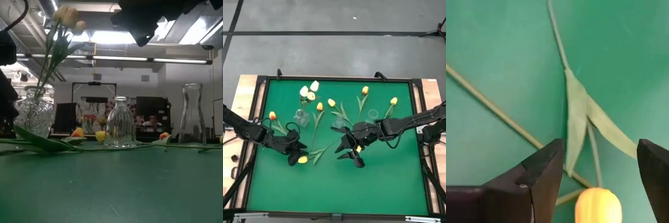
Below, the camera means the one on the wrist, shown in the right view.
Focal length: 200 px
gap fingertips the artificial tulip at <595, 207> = 0.048 metres
